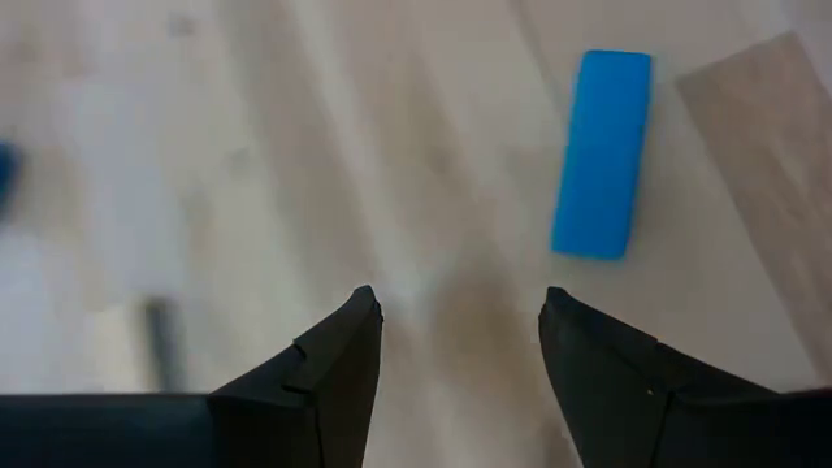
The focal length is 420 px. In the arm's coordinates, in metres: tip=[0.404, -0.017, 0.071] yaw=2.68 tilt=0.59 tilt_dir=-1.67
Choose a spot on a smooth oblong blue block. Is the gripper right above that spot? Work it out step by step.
Smooth oblong blue block: pixel (599, 180)
Spot straight below the gripper: (480, 315)
Error right in the image ≈ 0.046 m
Error up in the image ≈ 0.047 m
Image right, in the arm's axes = (cos(yaw), sin(yaw)) = (cos(2.68), sin(2.68)) = (-0.895, 0.445)
Image up, in the arm's axes = (-sin(yaw), cos(yaw)) = (-0.445, -0.895)
Move = error right × image right + error up × image up = 0.046 × (-0.895, 0.445) + 0.047 × (-0.445, -0.895) = (-0.062, -0.022) m
Goal = tip + move = (0.404, -0.017) + (-0.062, -0.022) = (0.342, -0.039) m
Length of the move = √((-0.062)² + (-0.022)²) = 0.066 m
Lined up (within 0.02 m)? 0.066 ≥ 0.02, so no
